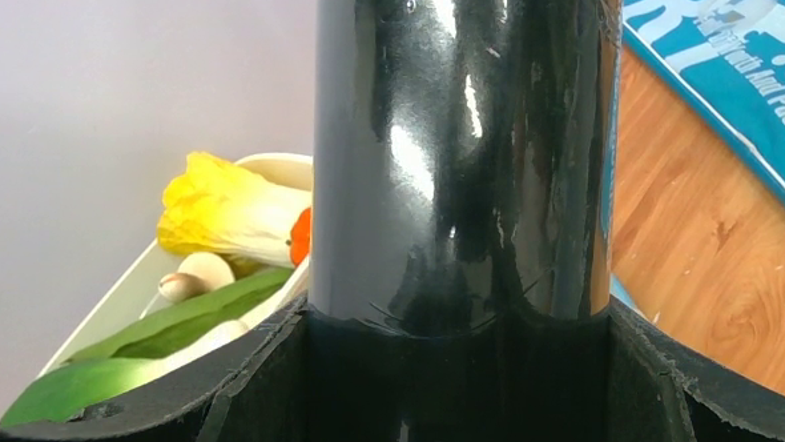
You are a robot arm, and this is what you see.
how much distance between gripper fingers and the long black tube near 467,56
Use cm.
Estimated at 7.2 cm.

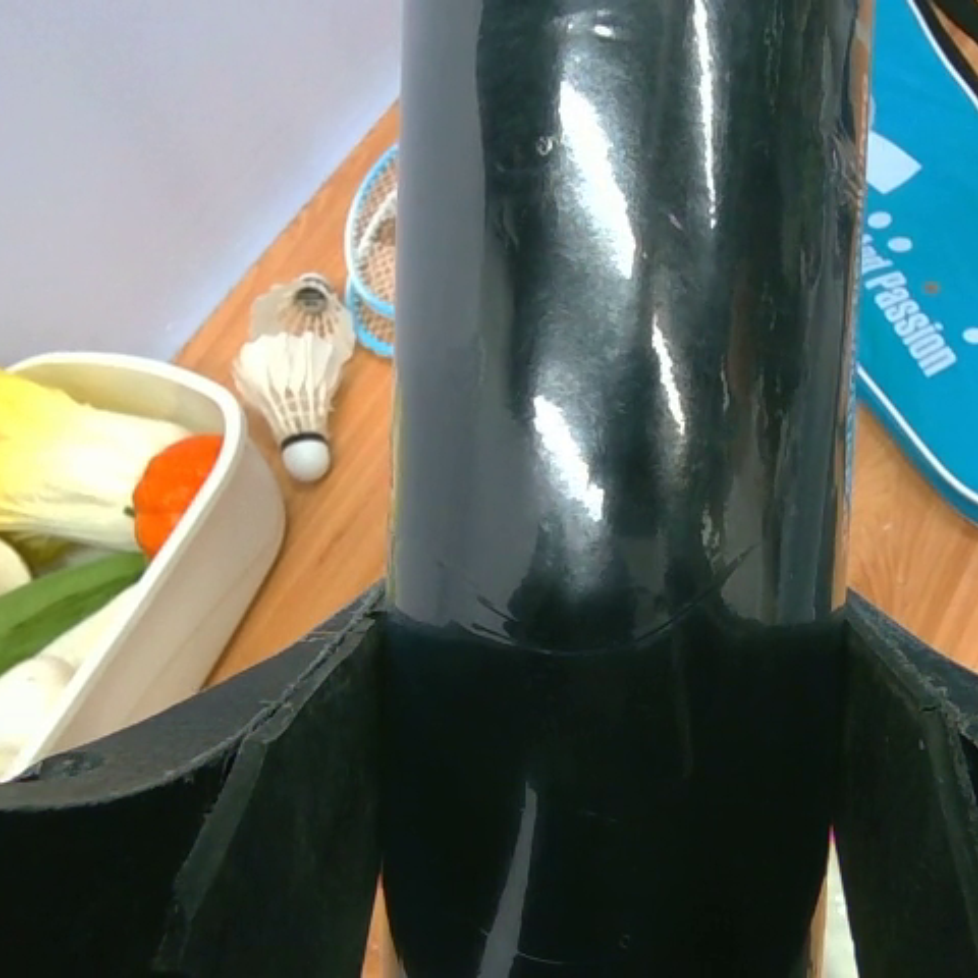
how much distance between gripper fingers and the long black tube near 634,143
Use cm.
Estimated at 7.8 cm.

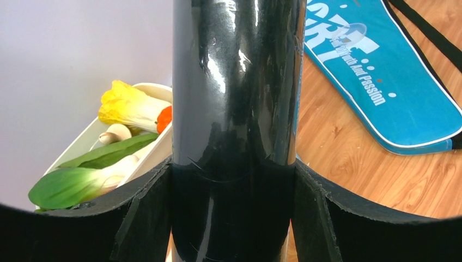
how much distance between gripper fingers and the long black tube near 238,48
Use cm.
Estimated at 7.5 cm.

